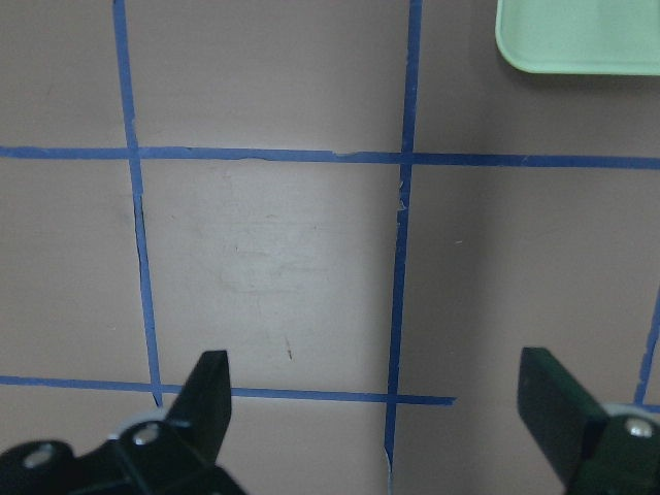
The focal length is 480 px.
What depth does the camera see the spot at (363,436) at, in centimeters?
49.3 cm.

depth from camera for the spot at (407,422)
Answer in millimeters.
486 mm.

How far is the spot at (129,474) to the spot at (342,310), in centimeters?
37.1 cm.

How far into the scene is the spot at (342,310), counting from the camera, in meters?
0.455 m.

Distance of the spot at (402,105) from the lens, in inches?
15.9 in.

